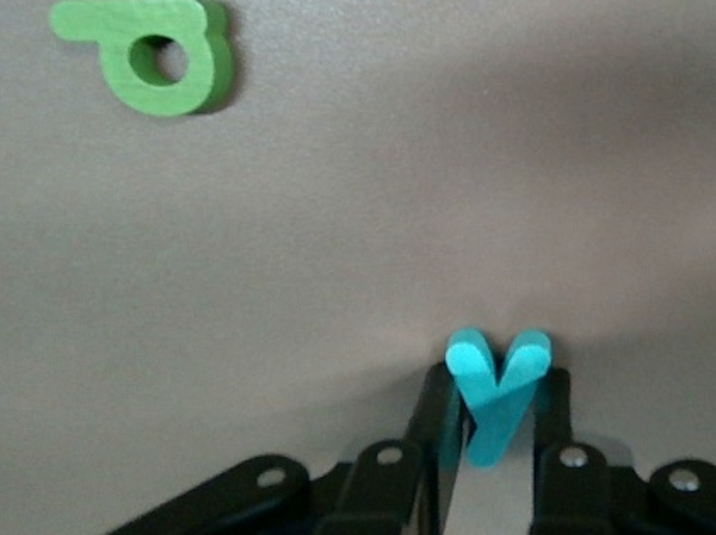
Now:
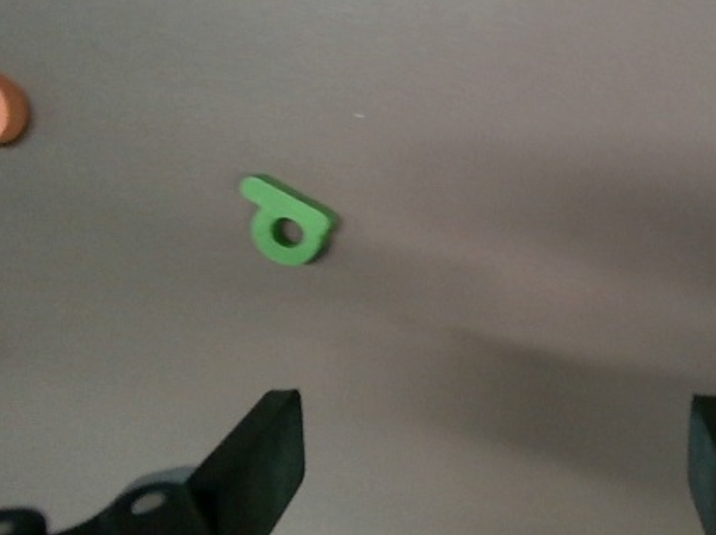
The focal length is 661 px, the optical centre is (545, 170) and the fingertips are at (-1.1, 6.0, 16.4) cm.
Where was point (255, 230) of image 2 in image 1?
[110, 77]
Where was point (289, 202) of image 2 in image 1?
[135, 9]
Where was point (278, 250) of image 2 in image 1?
[155, 95]
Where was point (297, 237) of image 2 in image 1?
[181, 62]
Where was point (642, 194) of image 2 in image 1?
out of view
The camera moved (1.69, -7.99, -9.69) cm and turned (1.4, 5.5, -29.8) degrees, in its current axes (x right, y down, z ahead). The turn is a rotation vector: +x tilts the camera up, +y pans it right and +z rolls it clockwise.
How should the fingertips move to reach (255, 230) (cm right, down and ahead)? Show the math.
Same point in image 1: (110, 77)
Lens distortion: small
Corrected for the turn = (110, 77) rotated by (-1.4, -5.5, 29.8) degrees = (128, -145)
Shift in y = -145 - 230 = -375 px
Pixels from centre = -145 - 170 = -315 px
Depth = (focal length * move down - pixels from centre * move ahead) / shift = (661 * (-7.99) - (-315) * (-9.69)) / (-375) = (-5281.39 - 3052.35) / (-375) = -8333.74 / (-375) = 22.2 cm
Right of the camera = (x - centre x) * depth / focal length = (255 - 545) * 22.2 / 661 = -9.7 cm
Down from the camera = (y - centre y) * depth / focal length = (230 - 170) * 22.2 / 661 = 2.0 cm
Offset = (right, down, depth) - fingertips = (-9.7, 2.0, 22.2) - (-1.1, 6.0, 16.4) = (-8.6, -4.0, 5.8) cm
Between the fingers? no
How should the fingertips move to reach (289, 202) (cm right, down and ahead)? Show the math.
Same point in image 1: (135, 9)
Lens distortion: small
Corrected for the turn = (135, 9) rotated by (-1.4, -5.5, 29.8) degrees = (190, -191)
Shift in y = -191 - 202 = -393 px
Pixels from centre = -191 - 170 = -361 px
Depth = (focal length * move down - pixels from centre * move ahead) / shift = (661 * (-7.99) - (-361) * (-9.69)) / (-393) = (-5281.39 - 3498.09) / (-393) = -8779.48 / (-393) = 22.3 cm
Right of the camera = (x - centre x) * depth / focal length = (289 - 545) * 22.3 / 661 = -8.6 cm
Down from the camera = (y - centre y) * depth / focal length = (202 - 170) * 22.3 / 661 = 1.1 cm
Offset = (right, down, depth) - fingertips = (-8.6, 1.1, 22.3) - (-1.1, 6.0, 16.4) = (-7.5, -4.9, 5.9) cm
Between the fingers? no
